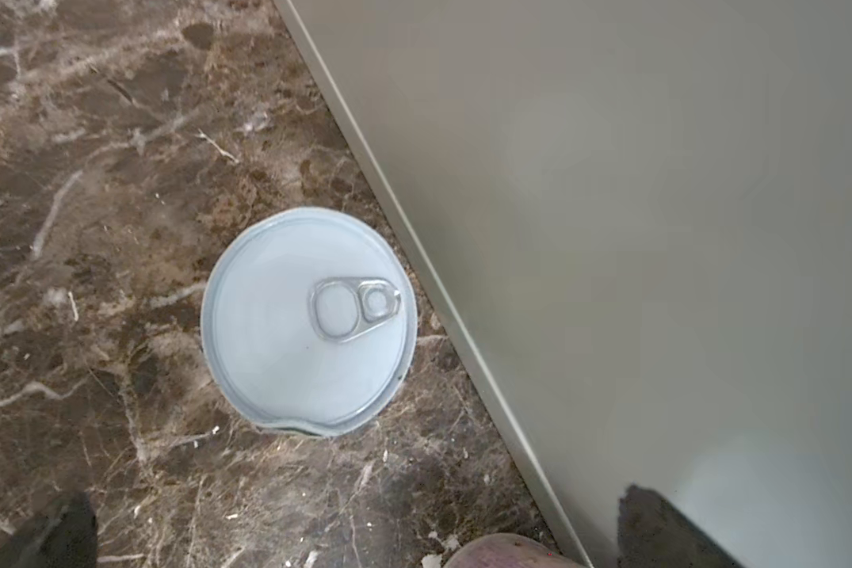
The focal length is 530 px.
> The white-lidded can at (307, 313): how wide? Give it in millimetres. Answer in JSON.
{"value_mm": 75}
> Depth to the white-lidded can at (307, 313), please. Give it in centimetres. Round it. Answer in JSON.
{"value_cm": 19}
